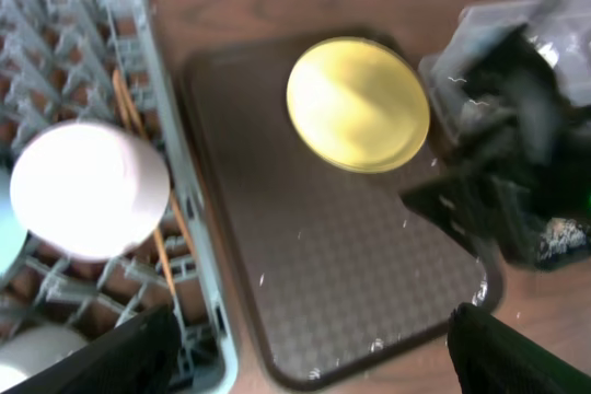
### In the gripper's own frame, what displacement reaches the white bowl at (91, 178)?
You'd move 168 mm left, 35 mm down and 180 mm forward.

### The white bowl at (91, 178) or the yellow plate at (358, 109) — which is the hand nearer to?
That's the white bowl.

